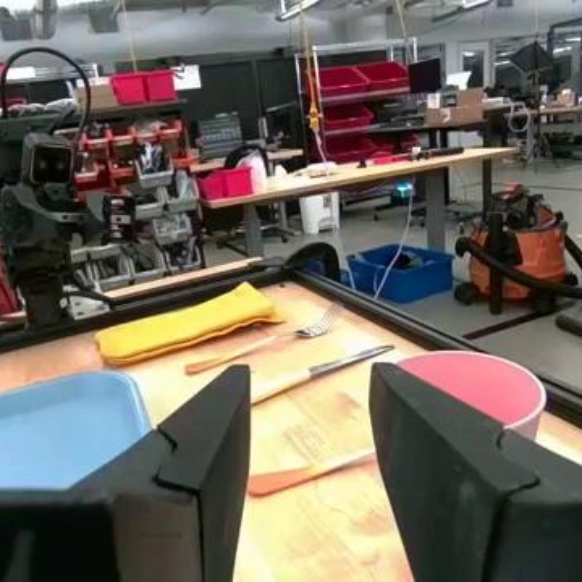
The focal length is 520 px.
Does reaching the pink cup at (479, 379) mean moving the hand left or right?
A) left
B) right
B)
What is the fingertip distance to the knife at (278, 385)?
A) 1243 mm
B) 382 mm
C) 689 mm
B)
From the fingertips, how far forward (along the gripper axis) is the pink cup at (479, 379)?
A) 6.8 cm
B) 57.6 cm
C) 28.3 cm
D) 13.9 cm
D)
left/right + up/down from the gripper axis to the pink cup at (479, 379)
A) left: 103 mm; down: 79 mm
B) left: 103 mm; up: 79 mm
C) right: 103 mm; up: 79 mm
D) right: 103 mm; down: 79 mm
D)
